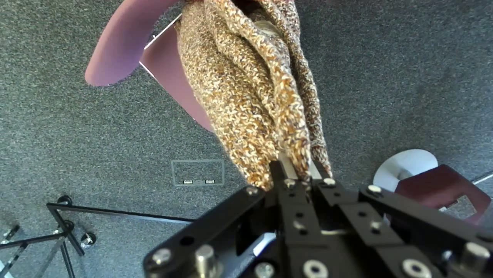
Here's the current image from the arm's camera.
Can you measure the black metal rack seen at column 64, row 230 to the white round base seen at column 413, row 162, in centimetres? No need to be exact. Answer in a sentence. The direct distance between the black metal rack seen at column 64, row 230 and the white round base seen at column 413, row 162 works out to 239 centimeters.
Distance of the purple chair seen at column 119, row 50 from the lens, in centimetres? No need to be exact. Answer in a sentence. From the lens, the purple chair seen at column 119, row 50 is about 65 centimeters away.
